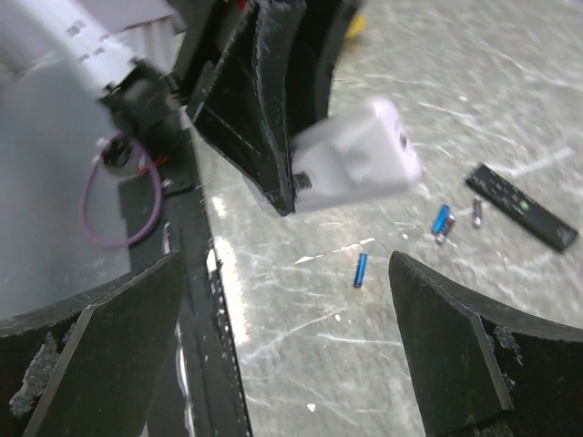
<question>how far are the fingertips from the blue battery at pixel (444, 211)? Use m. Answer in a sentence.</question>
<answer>The gap between the jaw tips and the blue battery at pixel (444, 211) is about 0.396 meters.</answer>
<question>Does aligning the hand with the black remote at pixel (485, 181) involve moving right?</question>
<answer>Yep.</answer>
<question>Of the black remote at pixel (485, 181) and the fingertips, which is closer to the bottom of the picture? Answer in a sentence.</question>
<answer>The fingertips are nearer the bottom of the picture than the black remote at pixel (485, 181).</answer>
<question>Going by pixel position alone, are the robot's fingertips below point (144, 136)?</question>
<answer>Yep.</answer>
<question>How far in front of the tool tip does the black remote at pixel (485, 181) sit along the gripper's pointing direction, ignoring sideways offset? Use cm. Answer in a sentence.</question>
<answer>Depth-wise, along the approach, the black remote at pixel (485, 181) lies in front of the fingers by 27.4 centimeters.</answer>
